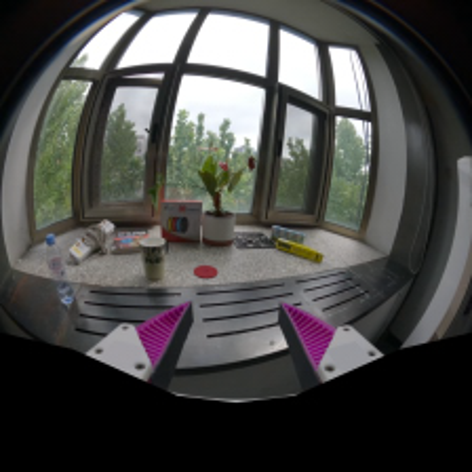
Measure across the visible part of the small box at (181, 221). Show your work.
Real span ~ 19.4 cm
Opposite edges: (161, 221), (199, 221)
Span in the image = 199 - 161 = 38 px
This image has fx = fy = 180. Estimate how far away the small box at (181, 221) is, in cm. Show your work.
Distance = focal length * real span / span in the image = 180 * 19.4 / 38 = 91.9 cm
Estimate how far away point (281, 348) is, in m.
0.375
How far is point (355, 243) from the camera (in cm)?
125.5
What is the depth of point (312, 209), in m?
1.484
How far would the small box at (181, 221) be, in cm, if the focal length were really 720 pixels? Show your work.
Distance = focal length * real span / span in the image = 720 * 19.4 / 38 = 367.6 cm
